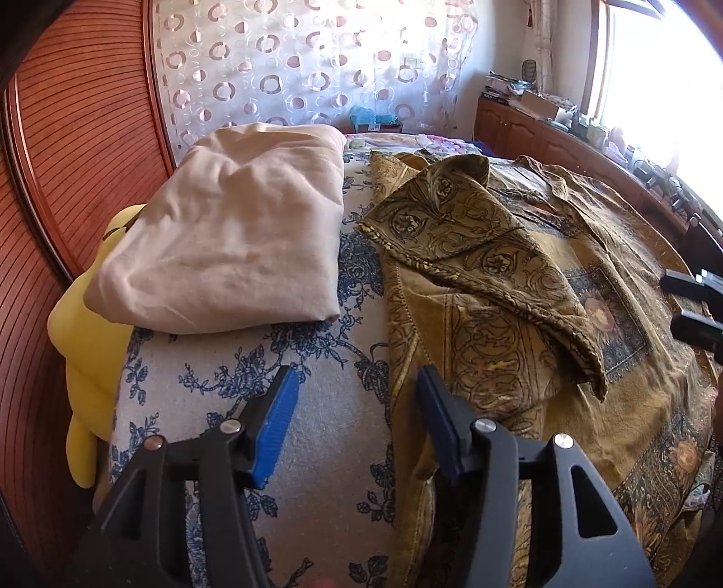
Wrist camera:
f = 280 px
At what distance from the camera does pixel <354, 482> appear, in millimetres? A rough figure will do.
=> 100
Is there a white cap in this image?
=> No
